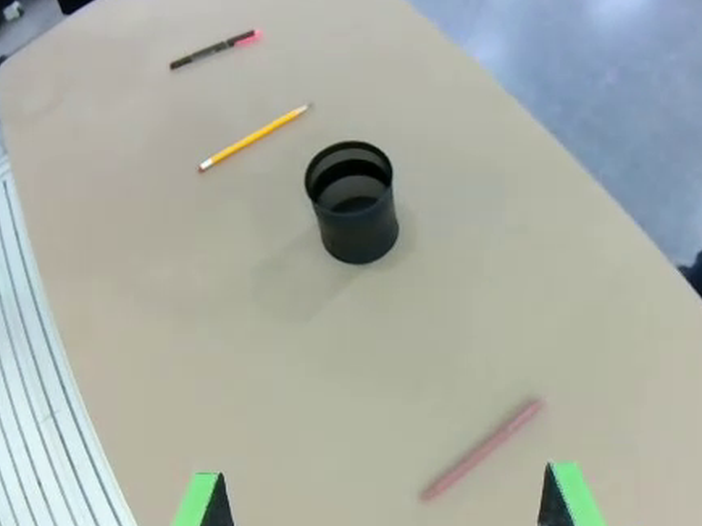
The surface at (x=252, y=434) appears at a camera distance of 53cm.
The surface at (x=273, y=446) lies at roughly 53cm from the camera.
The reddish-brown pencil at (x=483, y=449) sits 49cm from the camera.
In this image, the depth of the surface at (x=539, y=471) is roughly 48cm.
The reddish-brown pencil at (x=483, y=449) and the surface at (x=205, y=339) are 29cm apart.
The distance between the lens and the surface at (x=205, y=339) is 58cm.
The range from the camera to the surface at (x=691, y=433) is 47cm.
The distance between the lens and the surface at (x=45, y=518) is 64cm.
